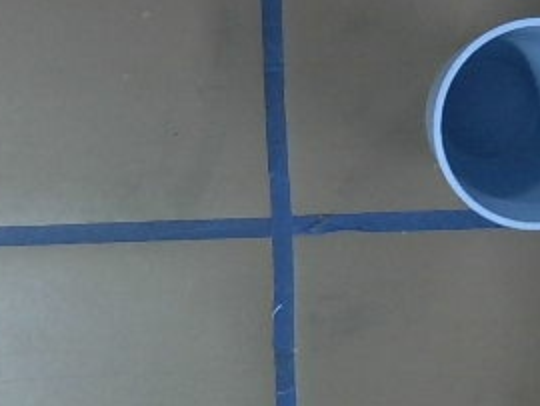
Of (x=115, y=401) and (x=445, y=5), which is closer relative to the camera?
(x=445, y=5)

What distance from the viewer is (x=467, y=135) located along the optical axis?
0.446 metres

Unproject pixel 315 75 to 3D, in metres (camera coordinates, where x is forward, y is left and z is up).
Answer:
(0.447, -0.022, 0.062)

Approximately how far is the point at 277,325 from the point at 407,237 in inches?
3.09

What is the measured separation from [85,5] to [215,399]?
20.4 cm

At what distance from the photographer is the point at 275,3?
44.3 centimetres

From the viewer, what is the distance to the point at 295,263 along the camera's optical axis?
46.2 centimetres

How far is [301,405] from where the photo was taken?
0.472 meters

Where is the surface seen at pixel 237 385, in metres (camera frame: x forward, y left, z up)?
(0.472, 0.016, -0.092)

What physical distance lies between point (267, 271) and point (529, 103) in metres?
0.152

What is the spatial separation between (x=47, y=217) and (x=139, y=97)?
0.246 ft

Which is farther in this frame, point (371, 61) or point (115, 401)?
point (115, 401)

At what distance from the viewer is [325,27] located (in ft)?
1.456

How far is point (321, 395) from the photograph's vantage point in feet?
1.545

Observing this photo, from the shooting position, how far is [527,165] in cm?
43.3

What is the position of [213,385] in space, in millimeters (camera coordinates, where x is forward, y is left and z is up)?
(473, 28, -92)

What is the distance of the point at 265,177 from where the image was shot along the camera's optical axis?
1.496 feet

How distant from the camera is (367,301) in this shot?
1.518 ft

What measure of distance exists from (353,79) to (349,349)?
13.5cm

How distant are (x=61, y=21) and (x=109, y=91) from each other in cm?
4.0
